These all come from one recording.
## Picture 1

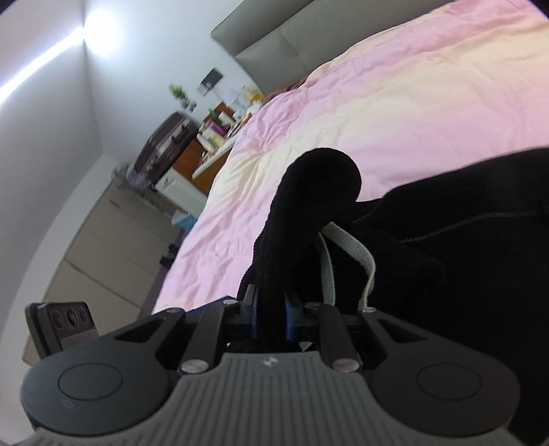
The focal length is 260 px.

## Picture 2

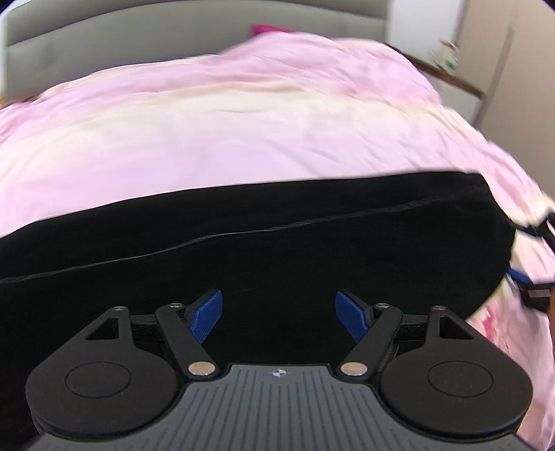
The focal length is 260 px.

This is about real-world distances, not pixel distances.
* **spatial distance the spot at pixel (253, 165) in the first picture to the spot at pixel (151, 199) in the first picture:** 2.40 m
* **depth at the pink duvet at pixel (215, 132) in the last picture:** 0.38 m
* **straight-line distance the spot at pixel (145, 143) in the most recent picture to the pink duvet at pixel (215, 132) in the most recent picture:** 0.11 m
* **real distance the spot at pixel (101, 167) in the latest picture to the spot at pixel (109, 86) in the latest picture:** 0.37 m
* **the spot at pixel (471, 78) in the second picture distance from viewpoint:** 1.07 m
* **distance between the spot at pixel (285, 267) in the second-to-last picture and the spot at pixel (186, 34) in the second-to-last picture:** 1.63 m
